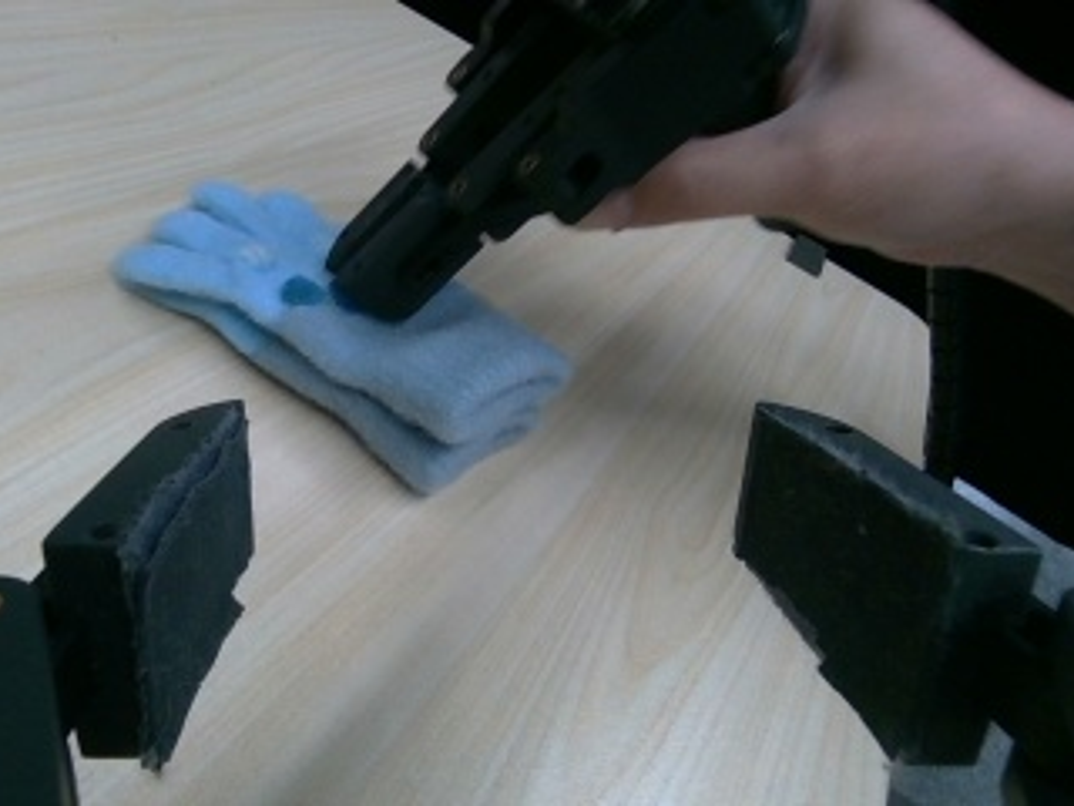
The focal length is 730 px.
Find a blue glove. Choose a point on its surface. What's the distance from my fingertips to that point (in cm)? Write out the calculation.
Where the fingertips would meet: pixel (495, 451), depth ≈ 11.4 cm
Blue glove: pixel (441, 381), depth ≈ 19.0 cm
Ahead = object depth − fingertip depth = 19.0 − 11.4 = 7.6 cm
Right of the fingertips ≈ -0.8 cm
Down from the fingertips ≈ -1.3 cm
Total distance = √(ahead² + right² + down²) = √(7.6² + (-0.8)² + (-1.3)²) = 7.8 cm
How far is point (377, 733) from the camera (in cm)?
15.3
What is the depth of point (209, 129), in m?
0.30
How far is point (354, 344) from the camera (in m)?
0.20
